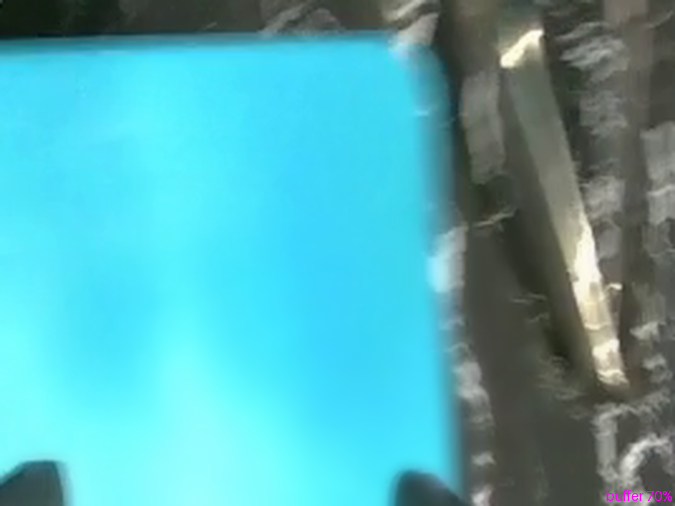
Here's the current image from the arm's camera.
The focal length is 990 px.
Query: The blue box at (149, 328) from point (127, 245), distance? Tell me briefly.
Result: Roughly 0.9 inches.
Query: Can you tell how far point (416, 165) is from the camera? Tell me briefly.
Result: Looks like 13.2 inches.
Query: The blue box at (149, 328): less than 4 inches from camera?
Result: No.
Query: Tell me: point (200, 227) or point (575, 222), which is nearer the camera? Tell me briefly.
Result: Looks like point (200, 227).
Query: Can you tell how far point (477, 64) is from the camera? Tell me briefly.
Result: Depth: 17.9 inches.
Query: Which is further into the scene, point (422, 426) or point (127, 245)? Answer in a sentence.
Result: That would be point (422, 426).
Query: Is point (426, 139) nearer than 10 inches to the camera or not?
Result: No.
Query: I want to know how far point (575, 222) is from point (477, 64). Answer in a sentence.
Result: I get 4.1 inches.
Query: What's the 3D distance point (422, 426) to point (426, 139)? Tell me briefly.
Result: Looks like 3.8 inches.
